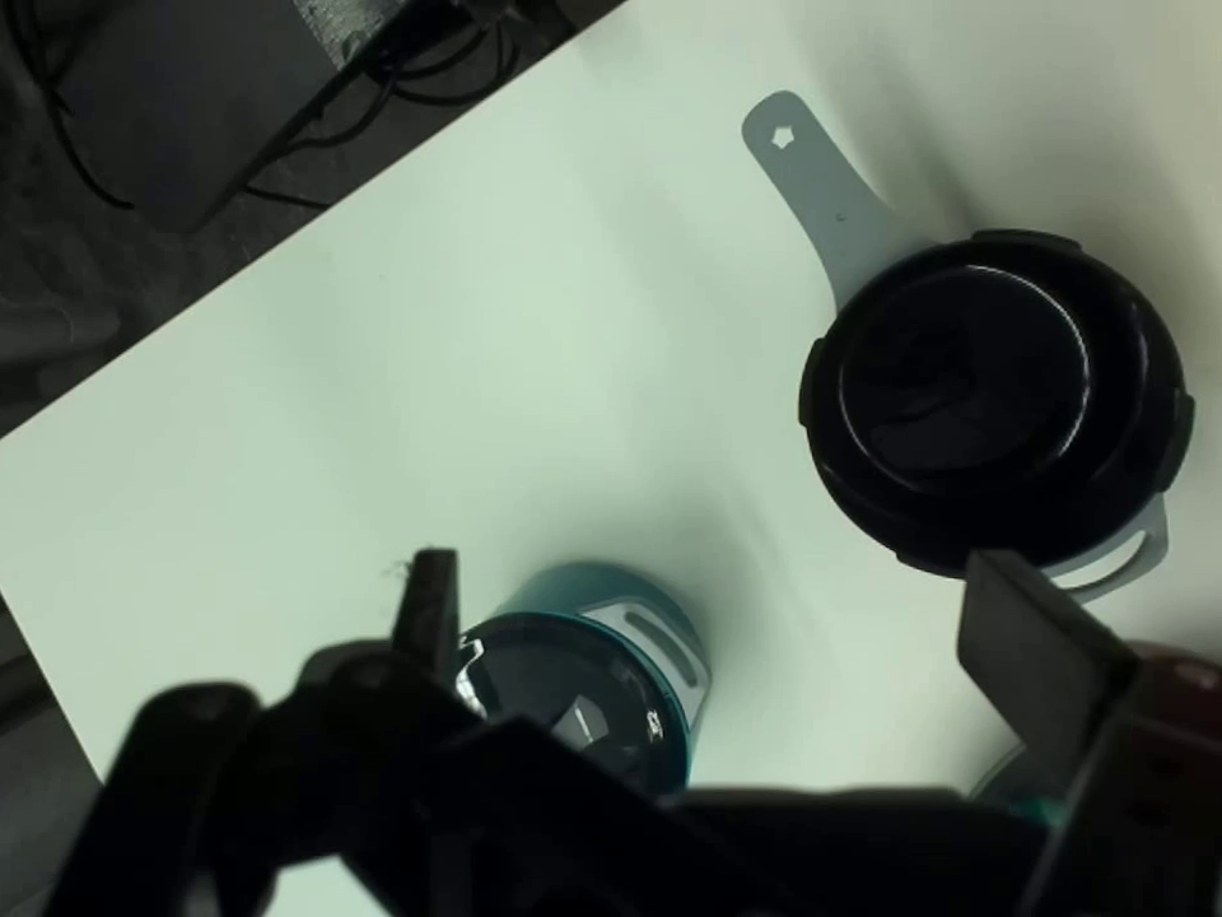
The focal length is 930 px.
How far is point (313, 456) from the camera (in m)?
0.493
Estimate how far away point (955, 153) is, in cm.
36.6
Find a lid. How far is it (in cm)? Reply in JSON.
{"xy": [994, 403], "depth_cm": 30.0}
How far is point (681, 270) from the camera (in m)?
0.410
